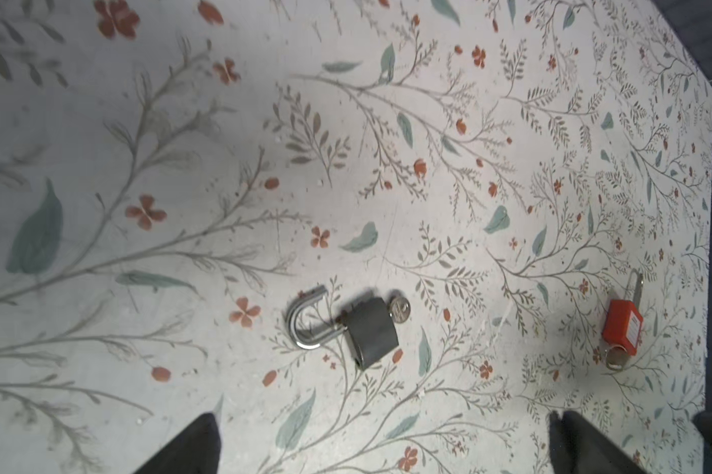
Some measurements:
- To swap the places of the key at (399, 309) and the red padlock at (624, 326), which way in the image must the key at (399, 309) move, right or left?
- Right
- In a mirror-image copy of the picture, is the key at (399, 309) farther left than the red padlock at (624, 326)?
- No
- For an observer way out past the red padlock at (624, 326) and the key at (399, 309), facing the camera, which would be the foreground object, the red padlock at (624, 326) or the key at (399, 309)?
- The red padlock
